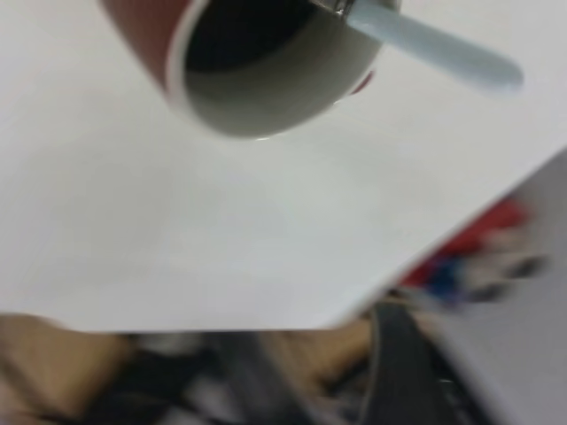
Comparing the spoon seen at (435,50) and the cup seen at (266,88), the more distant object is the cup.
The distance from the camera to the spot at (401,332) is 0.11 metres.
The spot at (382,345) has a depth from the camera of 0.10 metres.
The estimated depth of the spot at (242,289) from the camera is 0.53 metres.
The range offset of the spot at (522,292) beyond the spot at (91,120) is 1.20 metres.
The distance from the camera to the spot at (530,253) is 1.44 metres.
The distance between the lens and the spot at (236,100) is 0.22 metres.
